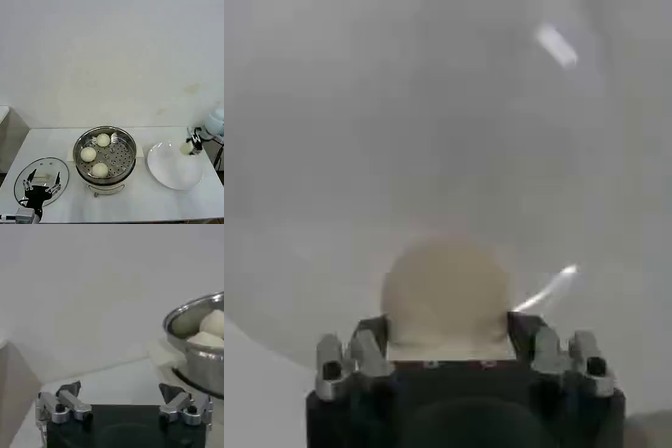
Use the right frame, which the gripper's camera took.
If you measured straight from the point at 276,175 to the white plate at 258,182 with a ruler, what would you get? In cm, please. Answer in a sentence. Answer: The distance from the point at 276,175 to the white plate at 258,182 is 1.2 centimeters.
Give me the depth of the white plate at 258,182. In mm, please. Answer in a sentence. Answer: From the lens, the white plate at 258,182 is about 256 millimeters away.
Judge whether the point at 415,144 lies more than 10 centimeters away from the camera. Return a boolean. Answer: True
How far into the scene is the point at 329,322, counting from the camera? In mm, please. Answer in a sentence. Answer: The point at 329,322 lies at roughly 278 millimeters from the camera.
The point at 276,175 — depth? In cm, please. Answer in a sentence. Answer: The distance between the lens and the point at 276,175 is 25.9 centimeters.
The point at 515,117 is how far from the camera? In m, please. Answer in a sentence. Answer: From where the picture was taken, the point at 515,117 is about 0.297 meters away.
